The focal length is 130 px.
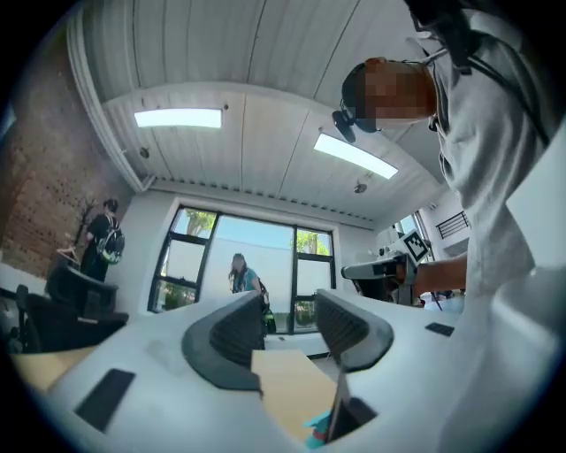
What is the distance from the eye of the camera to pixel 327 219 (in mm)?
2905

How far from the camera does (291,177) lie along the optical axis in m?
2.145

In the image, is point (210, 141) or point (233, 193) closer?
point (210, 141)

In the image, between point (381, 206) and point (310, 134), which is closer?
point (310, 134)

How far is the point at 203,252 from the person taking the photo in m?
2.228

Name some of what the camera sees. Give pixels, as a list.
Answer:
- windows (226,243)

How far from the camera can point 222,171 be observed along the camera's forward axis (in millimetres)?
2051

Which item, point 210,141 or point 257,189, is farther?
point 257,189

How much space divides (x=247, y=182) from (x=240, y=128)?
0.993 metres

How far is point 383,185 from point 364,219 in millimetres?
1311

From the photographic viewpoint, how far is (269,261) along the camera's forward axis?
2.569 m

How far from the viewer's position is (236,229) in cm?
266.5

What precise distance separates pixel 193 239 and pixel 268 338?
222.5cm

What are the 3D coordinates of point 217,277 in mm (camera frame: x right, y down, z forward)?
(-1245, 910, 2193)

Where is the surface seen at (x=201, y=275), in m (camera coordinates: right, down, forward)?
(-1.501, 0.858, 2.072)

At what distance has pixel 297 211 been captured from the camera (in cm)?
272.1

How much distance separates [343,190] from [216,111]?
2257 mm

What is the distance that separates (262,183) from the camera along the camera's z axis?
2.301m
